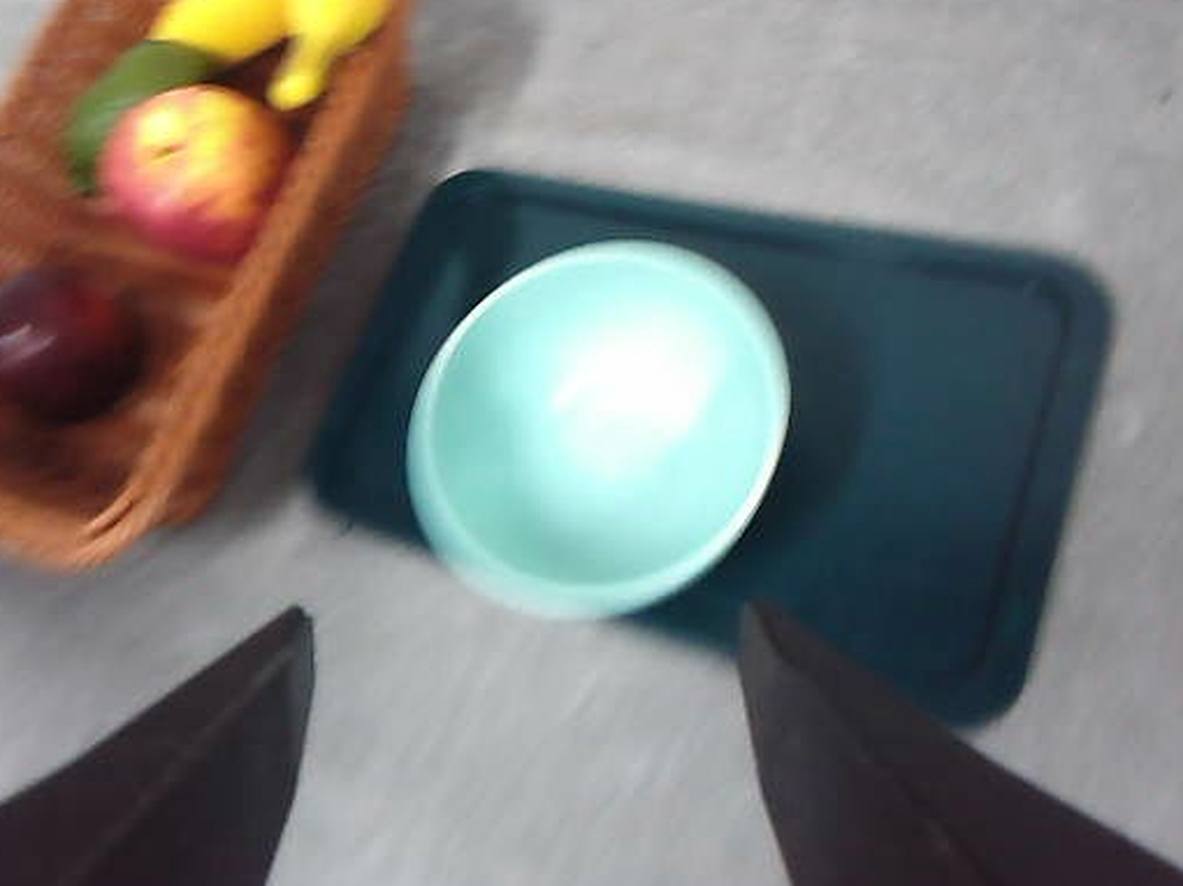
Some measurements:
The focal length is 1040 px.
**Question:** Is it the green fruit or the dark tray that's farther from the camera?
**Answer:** green fruit

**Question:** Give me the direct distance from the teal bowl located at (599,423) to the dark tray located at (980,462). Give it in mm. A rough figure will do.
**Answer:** 129

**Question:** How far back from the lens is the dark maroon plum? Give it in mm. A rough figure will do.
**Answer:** 425

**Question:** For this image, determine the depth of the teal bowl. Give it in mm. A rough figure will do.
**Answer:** 388

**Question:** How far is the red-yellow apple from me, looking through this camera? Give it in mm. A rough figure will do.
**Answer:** 418

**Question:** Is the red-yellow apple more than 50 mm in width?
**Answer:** Yes

